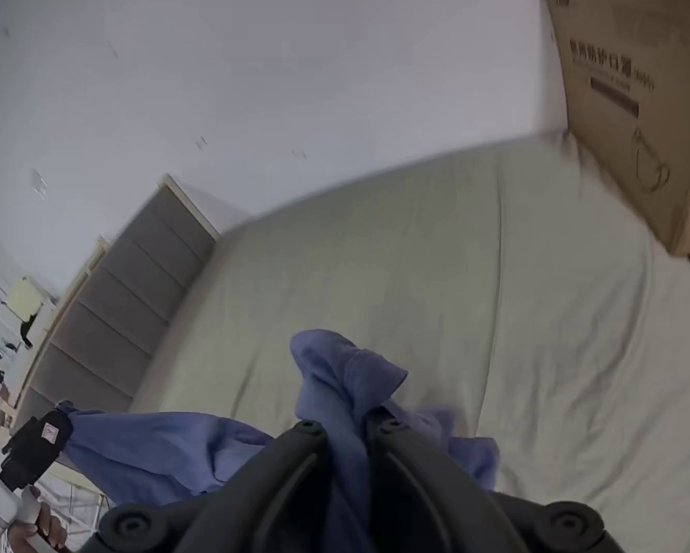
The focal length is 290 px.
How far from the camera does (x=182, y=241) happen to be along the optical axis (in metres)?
1.116

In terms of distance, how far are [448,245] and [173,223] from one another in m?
1.074

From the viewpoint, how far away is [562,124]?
700 mm

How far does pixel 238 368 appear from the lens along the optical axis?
64.5cm

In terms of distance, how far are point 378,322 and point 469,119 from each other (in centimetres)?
70.9

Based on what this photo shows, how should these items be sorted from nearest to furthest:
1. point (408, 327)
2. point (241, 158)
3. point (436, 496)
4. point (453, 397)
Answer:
point (436, 496) → point (453, 397) → point (408, 327) → point (241, 158)

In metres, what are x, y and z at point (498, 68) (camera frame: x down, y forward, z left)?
(-0.615, 0.642, -0.446)

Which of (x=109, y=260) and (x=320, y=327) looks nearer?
(x=320, y=327)

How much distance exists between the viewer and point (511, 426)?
327mm

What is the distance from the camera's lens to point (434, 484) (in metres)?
0.058

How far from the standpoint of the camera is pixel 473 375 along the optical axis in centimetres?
40.5

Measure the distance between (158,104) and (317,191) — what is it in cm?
73.5

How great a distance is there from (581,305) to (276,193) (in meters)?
1.070

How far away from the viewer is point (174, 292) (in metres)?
1.038

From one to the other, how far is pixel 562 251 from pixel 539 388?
0.275 m

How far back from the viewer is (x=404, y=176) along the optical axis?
88.2 cm

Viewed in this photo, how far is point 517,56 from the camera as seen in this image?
59.5cm

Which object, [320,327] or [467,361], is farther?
[320,327]

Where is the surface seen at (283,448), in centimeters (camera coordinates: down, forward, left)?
(5.2, 7.8, 1.9)

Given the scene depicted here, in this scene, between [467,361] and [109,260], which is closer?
[467,361]

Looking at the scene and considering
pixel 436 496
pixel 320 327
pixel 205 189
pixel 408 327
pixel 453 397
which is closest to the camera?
pixel 436 496

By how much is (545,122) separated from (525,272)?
24.92 inches

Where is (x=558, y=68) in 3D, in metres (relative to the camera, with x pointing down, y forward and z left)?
(-0.633, 0.575, -0.634)
